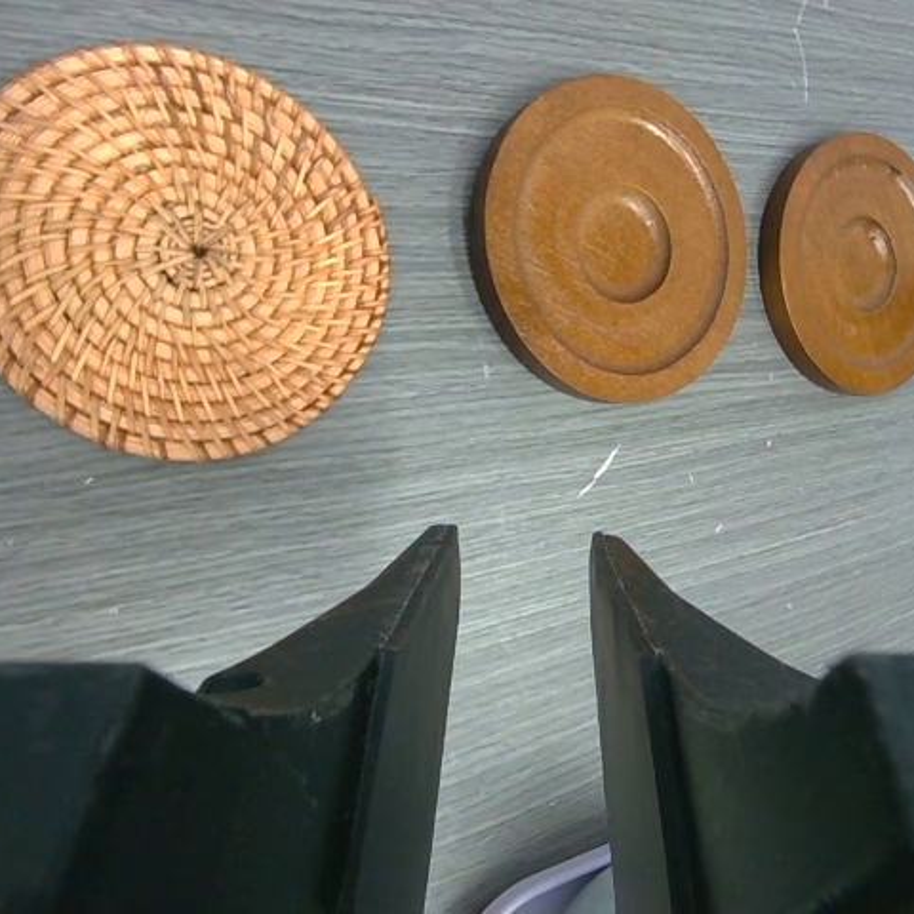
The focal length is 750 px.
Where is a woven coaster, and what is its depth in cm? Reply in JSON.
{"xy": [164, 242], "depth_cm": 19.1}
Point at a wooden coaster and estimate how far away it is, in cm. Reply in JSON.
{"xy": [610, 238], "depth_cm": 25.4}
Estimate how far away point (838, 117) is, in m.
0.315
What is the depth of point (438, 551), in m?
0.127
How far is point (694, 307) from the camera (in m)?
0.270
